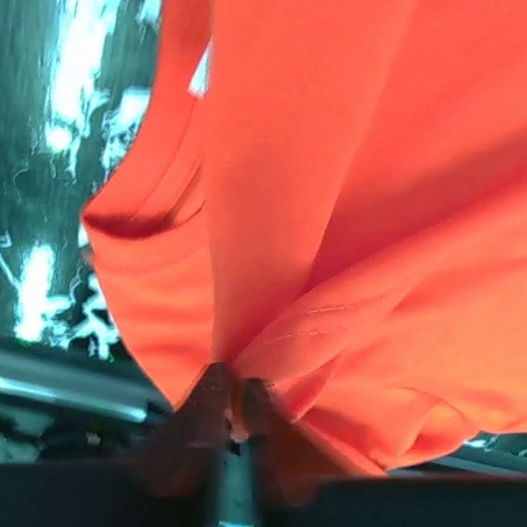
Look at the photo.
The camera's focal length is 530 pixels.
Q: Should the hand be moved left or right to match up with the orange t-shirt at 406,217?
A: right
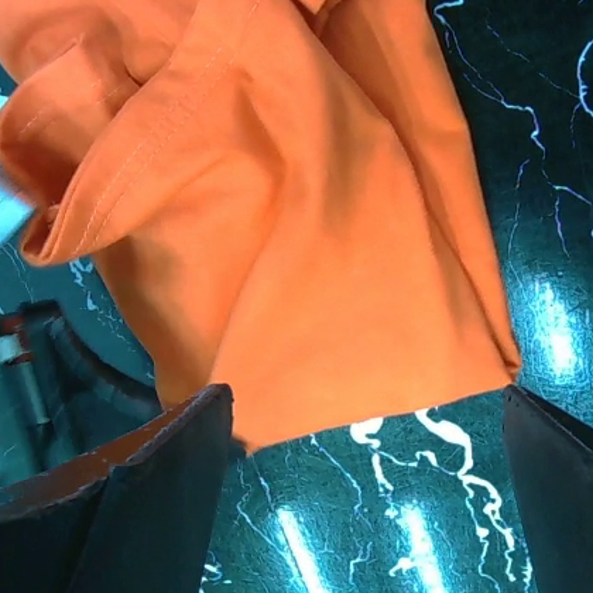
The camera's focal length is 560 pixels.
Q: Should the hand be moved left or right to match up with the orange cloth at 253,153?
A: left
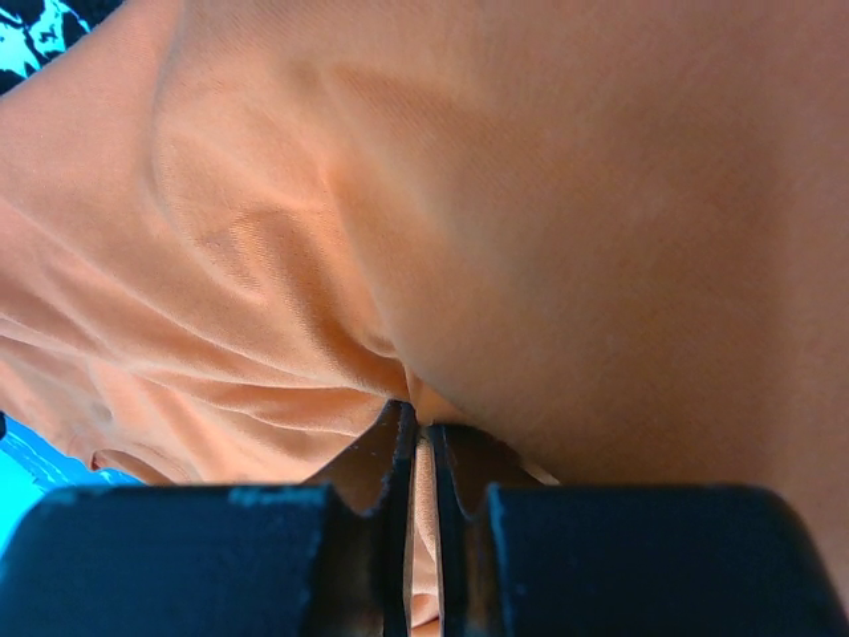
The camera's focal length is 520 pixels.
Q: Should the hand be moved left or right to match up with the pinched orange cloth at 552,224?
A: right
